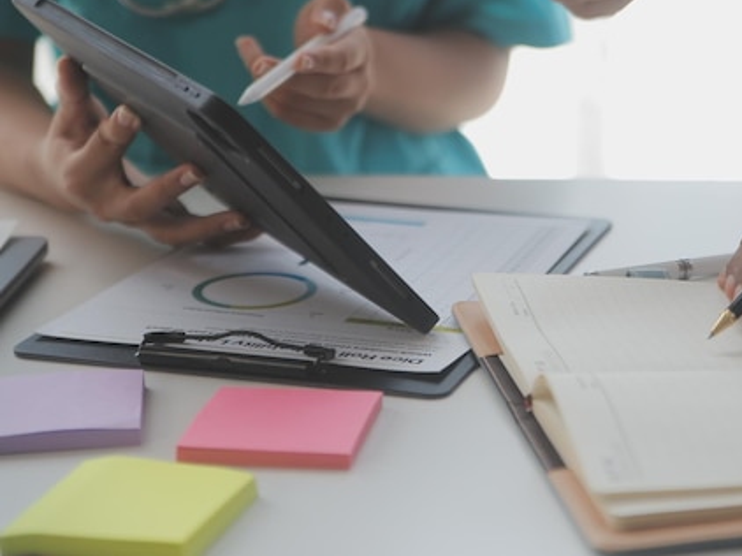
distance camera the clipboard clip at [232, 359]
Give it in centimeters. 81.6
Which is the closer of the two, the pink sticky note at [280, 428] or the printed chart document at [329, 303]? pink sticky note
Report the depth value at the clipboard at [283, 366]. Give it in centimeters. 80.6
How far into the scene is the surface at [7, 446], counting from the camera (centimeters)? 74.2
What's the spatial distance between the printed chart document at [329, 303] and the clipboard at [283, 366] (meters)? 0.101
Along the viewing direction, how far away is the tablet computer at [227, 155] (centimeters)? 83.7
